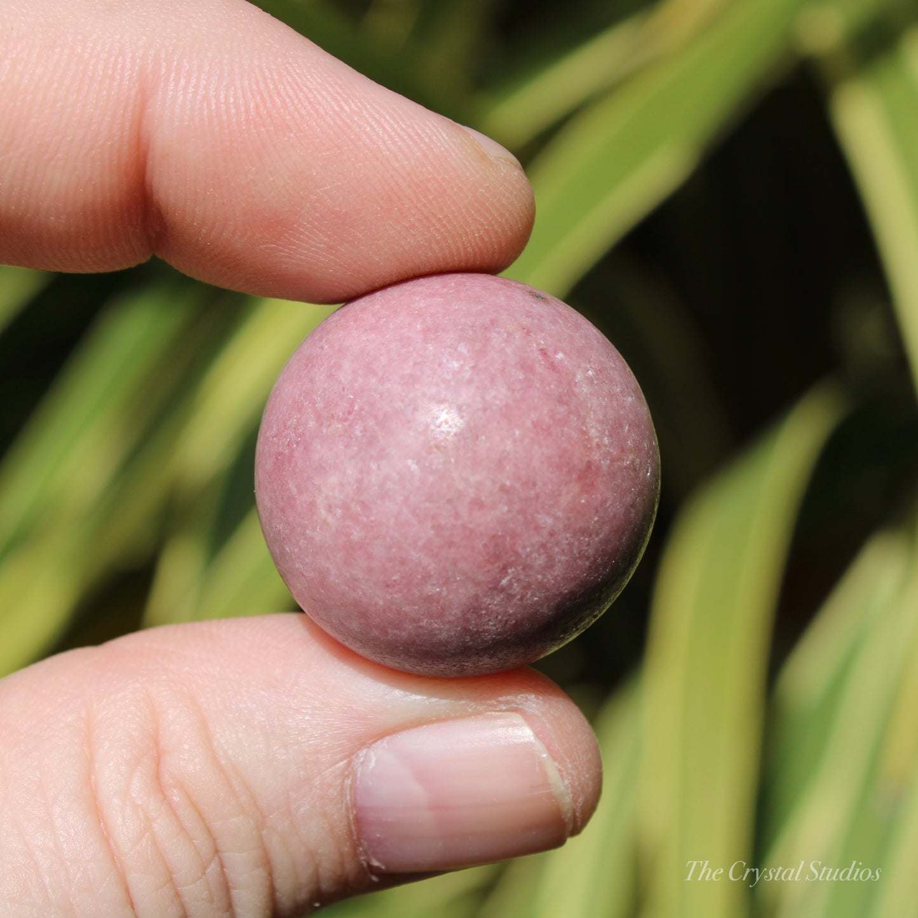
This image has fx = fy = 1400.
**Question:** Depth estimate for the pink rhodonite sphere at (456, 476), please. Measure in cm. Tell me briefly.
**Answer:** Looks like 9.2 centimeters.

**Question:** What would you say the width of the pink rhodonite sphere at (456, 476) is? Measure in cm. Tell me briefly.
**Answer:** It's about 2.7 centimeters across.

